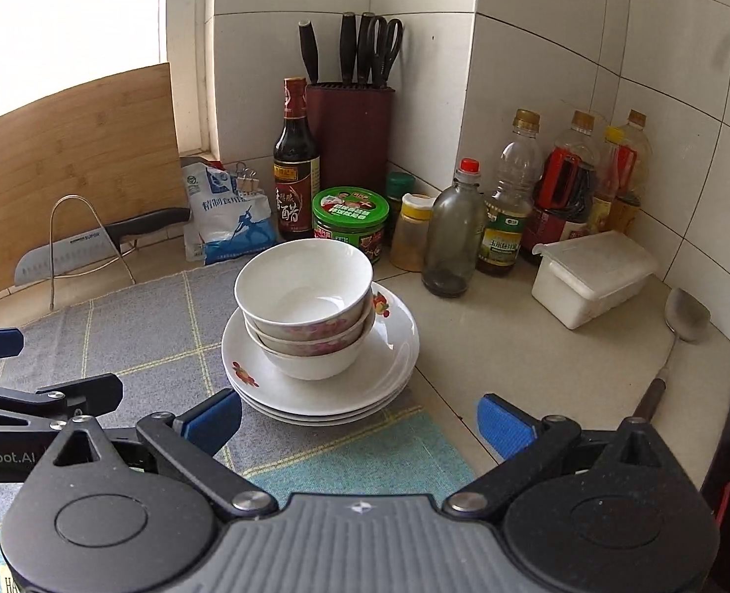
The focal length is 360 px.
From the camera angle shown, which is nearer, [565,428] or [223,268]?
[565,428]

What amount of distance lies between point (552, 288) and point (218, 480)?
1.549 ft

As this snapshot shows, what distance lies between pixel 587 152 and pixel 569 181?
0.054m

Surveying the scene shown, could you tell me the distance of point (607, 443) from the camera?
73 mm

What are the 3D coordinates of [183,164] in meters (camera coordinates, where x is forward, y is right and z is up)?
(0.470, -0.266, 0.196)

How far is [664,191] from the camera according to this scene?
1.698 ft

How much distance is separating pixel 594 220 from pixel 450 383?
390 mm

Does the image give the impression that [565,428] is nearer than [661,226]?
Yes

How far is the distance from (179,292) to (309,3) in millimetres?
482

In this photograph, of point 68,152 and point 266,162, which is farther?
point 266,162

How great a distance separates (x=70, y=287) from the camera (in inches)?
17.14

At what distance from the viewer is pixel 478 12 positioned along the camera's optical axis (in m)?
0.319

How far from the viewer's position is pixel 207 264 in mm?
494

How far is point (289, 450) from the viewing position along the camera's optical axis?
0.288 meters

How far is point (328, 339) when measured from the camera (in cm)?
26.7

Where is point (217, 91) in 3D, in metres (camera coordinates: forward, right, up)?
(0.461, -0.221, 0.312)

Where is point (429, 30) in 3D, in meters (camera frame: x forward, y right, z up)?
(0.392, 0.087, 0.356)

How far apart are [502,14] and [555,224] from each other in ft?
1.030

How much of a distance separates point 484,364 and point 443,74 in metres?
0.361

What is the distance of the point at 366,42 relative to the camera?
462 millimetres

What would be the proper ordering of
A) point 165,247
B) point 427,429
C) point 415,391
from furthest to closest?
point 165,247 → point 415,391 → point 427,429

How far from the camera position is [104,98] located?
14.26 inches

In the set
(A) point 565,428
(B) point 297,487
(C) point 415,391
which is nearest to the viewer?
(A) point 565,428
